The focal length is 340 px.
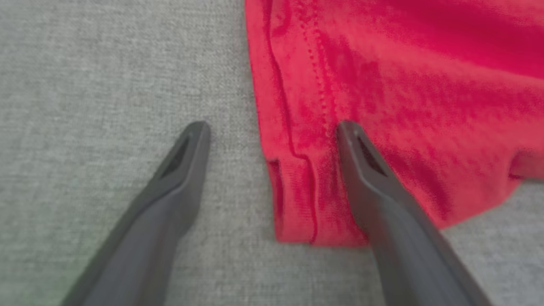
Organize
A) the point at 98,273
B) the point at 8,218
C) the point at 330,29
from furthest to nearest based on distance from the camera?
the point at 330,29, the point at 8,218, the point at 98,273

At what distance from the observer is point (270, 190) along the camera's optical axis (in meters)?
0.094

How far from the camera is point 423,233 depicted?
69 millimetres

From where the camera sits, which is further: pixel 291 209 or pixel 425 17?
pixel 425 17

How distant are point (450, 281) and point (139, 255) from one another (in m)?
0.059

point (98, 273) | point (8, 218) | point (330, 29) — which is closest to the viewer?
point (98, 273)

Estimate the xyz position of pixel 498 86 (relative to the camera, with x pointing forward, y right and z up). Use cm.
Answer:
(10.3, 7.4, 2.2)

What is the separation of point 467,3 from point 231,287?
4.52 inches

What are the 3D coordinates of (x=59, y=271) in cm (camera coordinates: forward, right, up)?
(8.5, -5.2, -2.9)

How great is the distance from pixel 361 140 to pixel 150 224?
57 mm

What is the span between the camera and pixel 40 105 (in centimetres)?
9.8

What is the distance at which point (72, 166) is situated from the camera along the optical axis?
0.093 m

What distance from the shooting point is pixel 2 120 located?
0.314ft

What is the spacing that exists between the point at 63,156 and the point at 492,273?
0.122 metres

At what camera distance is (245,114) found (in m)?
0.100

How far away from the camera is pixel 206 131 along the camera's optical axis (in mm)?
94

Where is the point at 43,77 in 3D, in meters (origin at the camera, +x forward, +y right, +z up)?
(0.101, -0.071, 0.023)

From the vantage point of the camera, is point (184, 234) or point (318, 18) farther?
point (318, 18)

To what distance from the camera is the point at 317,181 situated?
93mm

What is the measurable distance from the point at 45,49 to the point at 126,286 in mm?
84

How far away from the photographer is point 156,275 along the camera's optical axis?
2.84 inches

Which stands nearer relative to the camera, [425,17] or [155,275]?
[155,275]

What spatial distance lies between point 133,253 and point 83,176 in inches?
1.41
